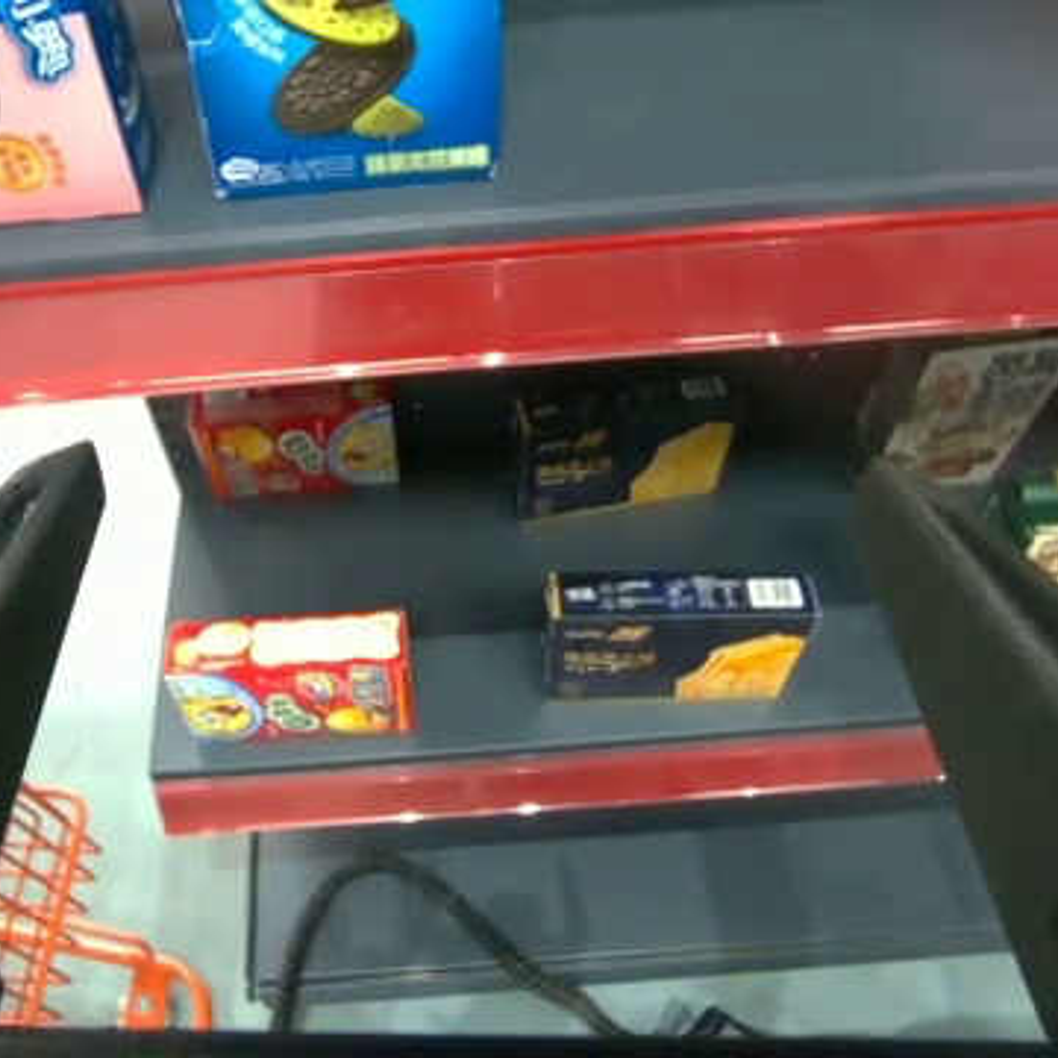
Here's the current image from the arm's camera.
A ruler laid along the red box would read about 0.166 m.
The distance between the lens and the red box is 0.654 m.
